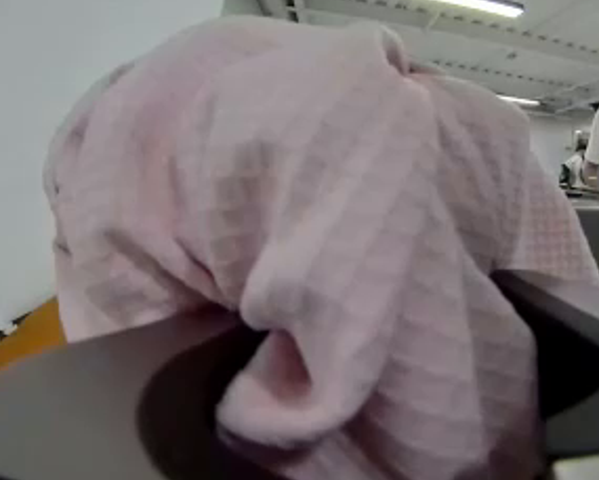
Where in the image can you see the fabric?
[339, 272]

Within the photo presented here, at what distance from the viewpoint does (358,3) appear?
9.700ft

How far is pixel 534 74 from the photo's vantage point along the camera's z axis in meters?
3.31

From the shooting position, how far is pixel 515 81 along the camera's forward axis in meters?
3.54

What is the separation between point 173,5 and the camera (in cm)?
124.1

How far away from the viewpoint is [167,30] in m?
1.27
